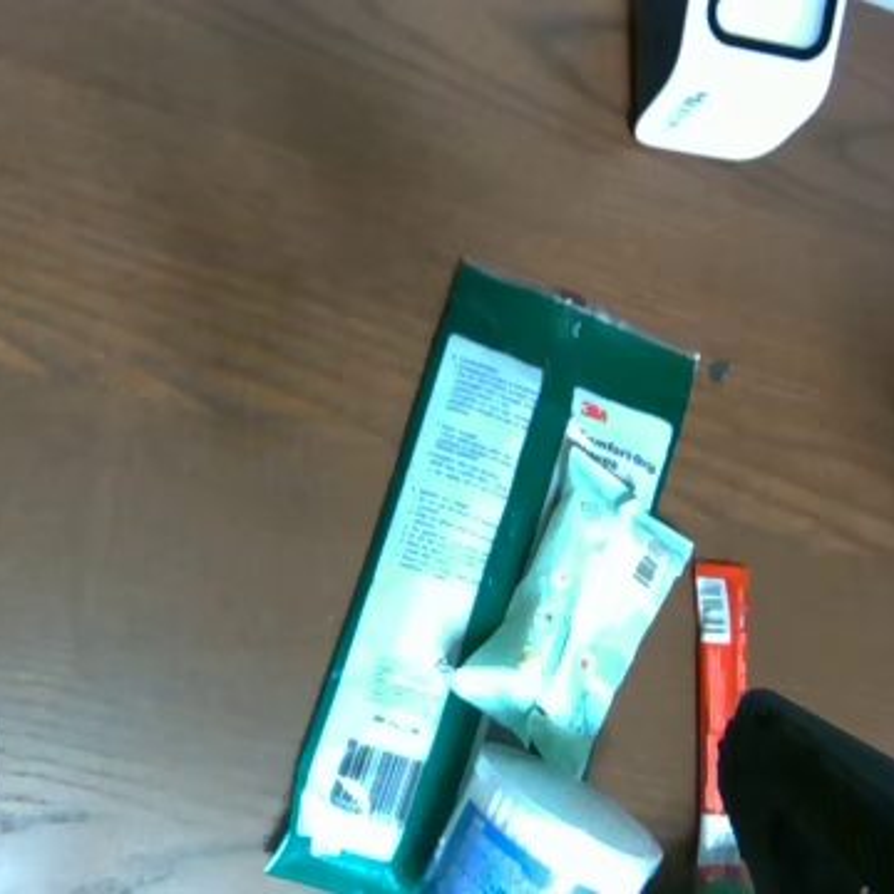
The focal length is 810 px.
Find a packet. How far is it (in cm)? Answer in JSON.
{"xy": [545, 671], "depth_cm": 35.2}
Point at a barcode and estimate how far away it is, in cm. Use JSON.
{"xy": [378, 773], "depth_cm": 35.9}
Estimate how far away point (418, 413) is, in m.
0.39
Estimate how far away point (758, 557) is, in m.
0.43
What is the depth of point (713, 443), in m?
0.44
